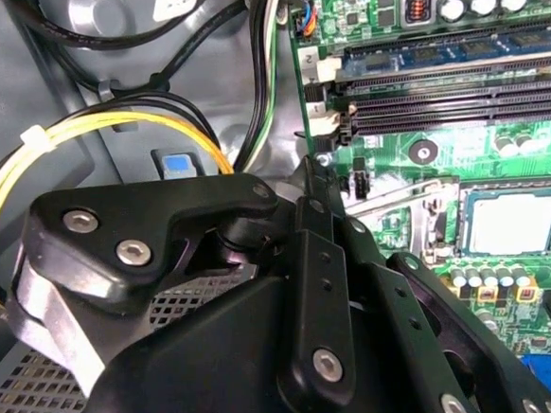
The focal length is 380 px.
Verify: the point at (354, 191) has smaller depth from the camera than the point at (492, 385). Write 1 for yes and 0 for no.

0

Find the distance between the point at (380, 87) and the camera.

about 0.146 m

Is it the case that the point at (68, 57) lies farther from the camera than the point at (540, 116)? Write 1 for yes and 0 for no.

1

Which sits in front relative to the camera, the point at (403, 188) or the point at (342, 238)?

the point at (342, 238)

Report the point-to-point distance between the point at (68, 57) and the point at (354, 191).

about 0.144 m

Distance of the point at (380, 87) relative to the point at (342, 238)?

about 0.066 m

